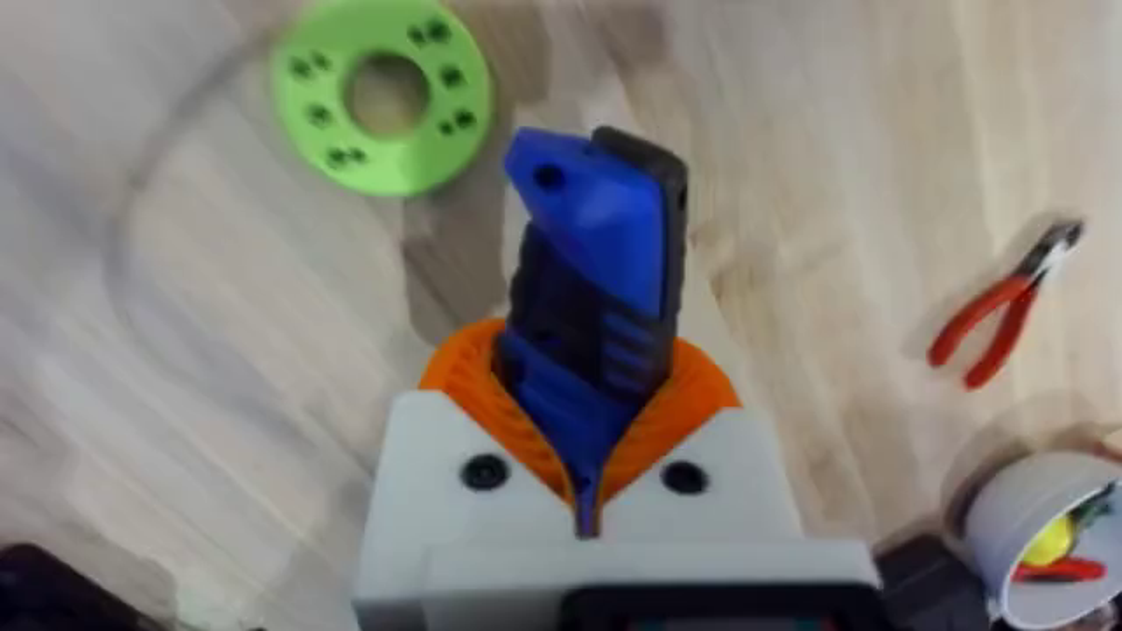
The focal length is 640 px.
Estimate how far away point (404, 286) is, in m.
0.328
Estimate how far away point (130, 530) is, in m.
0.346
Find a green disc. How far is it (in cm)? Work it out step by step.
Position in the image: (347, 32)
Edge pixels: (274, 98), (489, 98)
Size in the image = 489 - 274 = 215 px
Physical size ≈ 8.8 cm
Depth = focal length × physical size / size in the image = 640 × 8.8 / 215 = 26.2 cm
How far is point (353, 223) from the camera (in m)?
0.309
